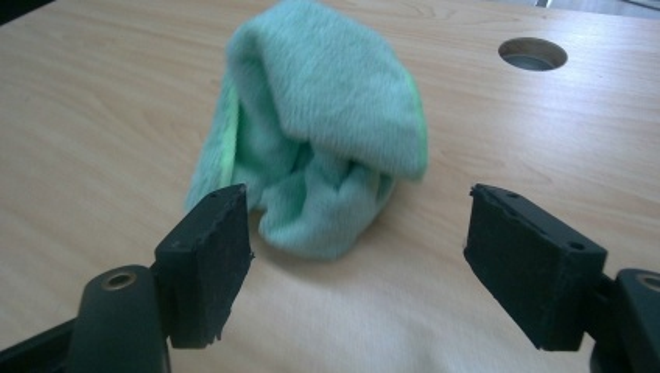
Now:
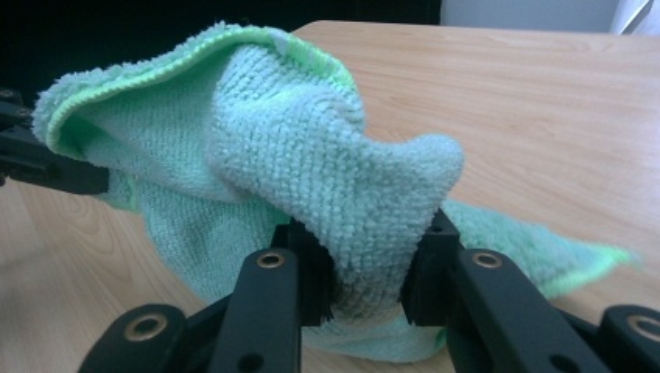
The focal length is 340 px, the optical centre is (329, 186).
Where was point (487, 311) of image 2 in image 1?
on the gripper
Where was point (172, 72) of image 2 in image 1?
moved
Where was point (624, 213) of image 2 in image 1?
[443, 242]
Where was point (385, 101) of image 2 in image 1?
[203, 86]
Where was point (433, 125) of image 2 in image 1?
hidden
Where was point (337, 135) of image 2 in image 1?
moved
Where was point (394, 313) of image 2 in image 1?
moved
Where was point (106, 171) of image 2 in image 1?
moved
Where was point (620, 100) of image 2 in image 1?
[456, 83]
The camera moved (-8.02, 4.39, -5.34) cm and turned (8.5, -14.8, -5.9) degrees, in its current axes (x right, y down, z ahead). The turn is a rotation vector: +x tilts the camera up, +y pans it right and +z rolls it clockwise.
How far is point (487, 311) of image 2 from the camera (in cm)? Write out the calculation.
Same point in image 1: it moves with the camera, so can't triangulate
Depth by eye ≈ 5.8 cm
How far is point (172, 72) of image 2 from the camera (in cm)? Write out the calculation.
Same point in image 1: it moved, so can't triangulate
Depth by eye ≈ 8.4 cm
